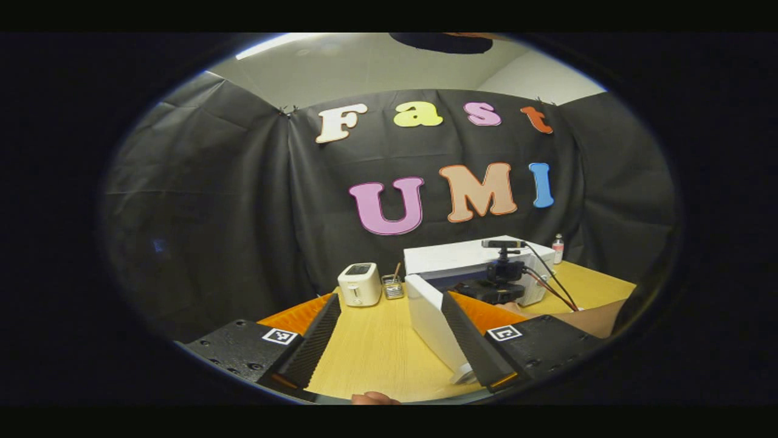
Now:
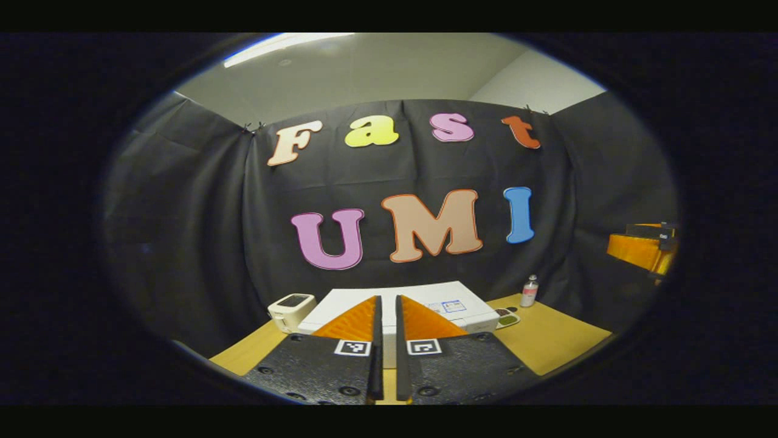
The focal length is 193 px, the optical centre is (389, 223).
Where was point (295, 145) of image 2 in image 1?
[343, 124]
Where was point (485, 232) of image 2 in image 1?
[517, 197]
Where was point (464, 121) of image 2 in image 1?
[492, 110]
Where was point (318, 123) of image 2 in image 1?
[362, 106]
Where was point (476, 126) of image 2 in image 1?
[502, 113]
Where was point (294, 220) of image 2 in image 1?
[353, 190]
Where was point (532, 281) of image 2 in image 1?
[559, 239]
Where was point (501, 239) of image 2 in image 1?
[529, 205]
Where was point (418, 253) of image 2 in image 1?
[470, 213]
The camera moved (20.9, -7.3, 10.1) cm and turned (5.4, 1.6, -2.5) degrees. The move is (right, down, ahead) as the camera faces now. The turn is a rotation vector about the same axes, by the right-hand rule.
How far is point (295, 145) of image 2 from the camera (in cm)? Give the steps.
In image 1: (343, 124)
Lens distortion: too large to triangulate
Estimated depth ~ 72.5 cm
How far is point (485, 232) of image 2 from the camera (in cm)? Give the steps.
In image 1: (517, 197)
Lens distortion: too large to triangulate
Estimated depth ~ 67.5 cm
